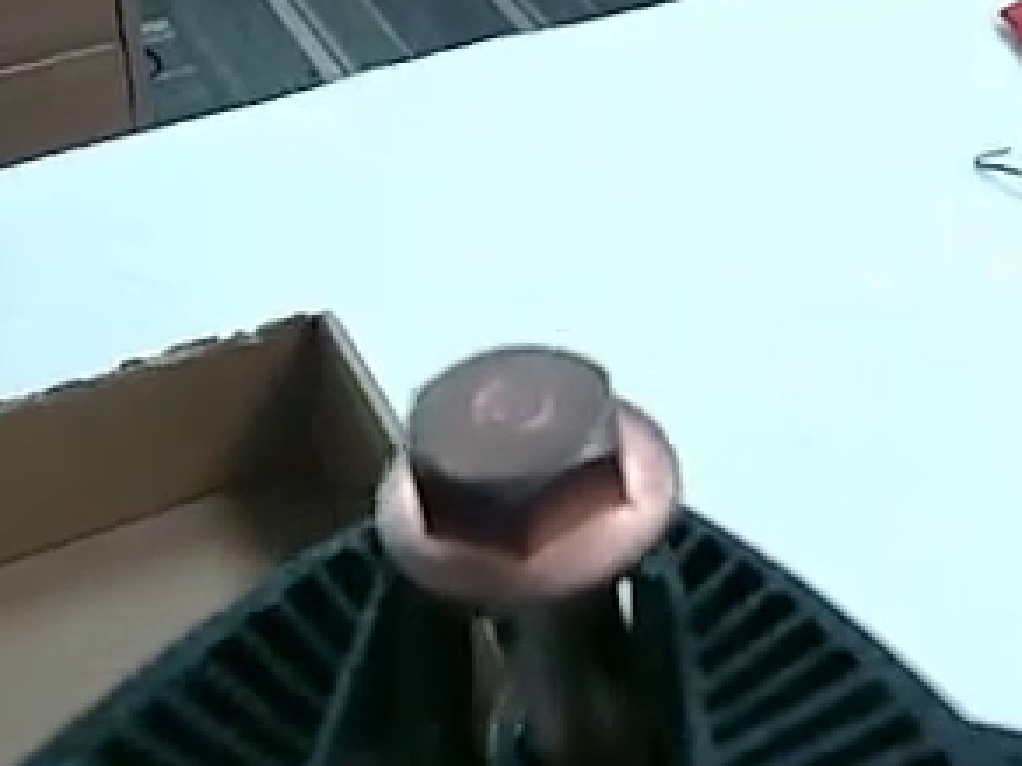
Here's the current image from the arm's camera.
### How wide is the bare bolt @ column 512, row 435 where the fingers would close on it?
About 0.015 meters

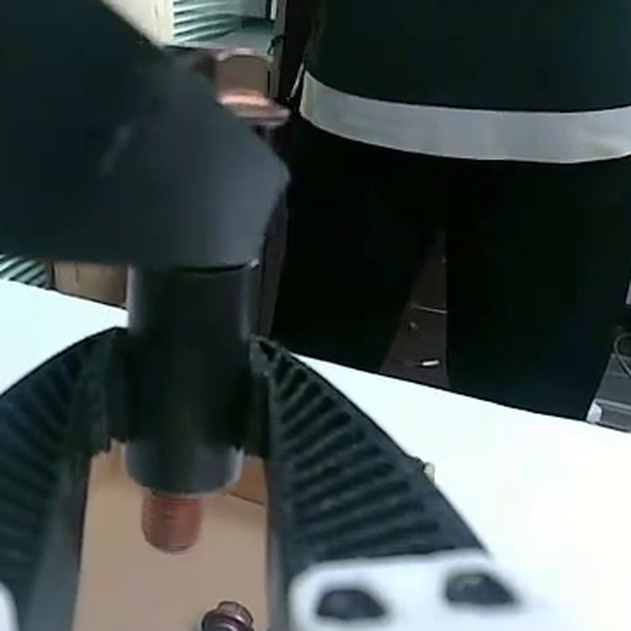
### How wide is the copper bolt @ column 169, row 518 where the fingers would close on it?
About 0.011 meters

